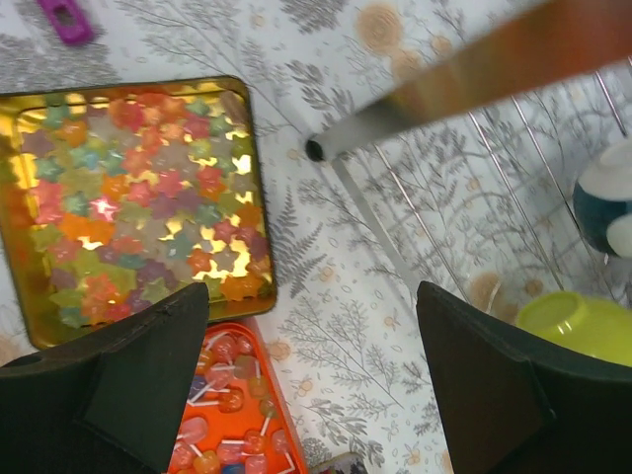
The fingertips would draw level with the purple scoop after a forward move of 20.5 centimeters.
With the gripper as reference, the yellow bowl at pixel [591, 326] sits to the right.
Taken left-right from the claw, the purple scoop is located 17.2 centimeters left.
The range from the camera to the yellow bowl is 27.9 centimeters.
